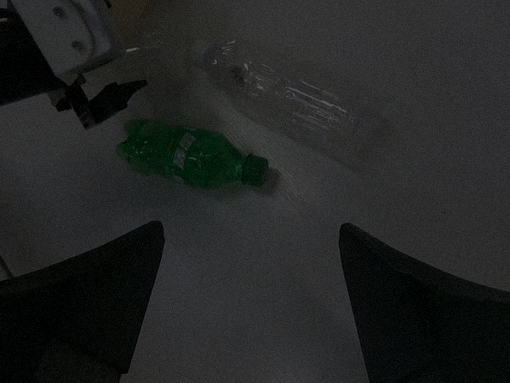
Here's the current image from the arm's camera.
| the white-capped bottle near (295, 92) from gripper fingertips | 9.0 in |
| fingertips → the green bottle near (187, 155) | 6.8 in |
